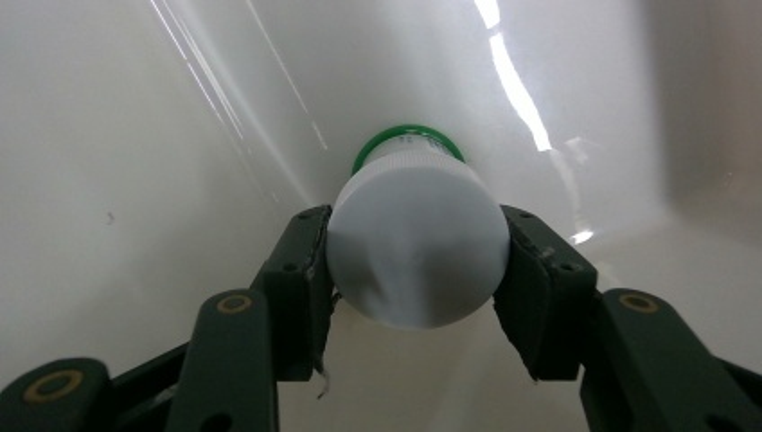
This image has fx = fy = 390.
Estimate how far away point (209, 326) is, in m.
0.063
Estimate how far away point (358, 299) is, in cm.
8.1
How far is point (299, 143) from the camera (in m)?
0.133
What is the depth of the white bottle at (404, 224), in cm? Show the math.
Physical size ≈ 3.7 cm
Edges: (341, 194), (504, 272)
Apparent size = √((504 - 341)² + (272 - 194)²) = 181 px
Depth = focal length · physical size / apparent size = 390 · 3.7 / 181 = 8.0 cm
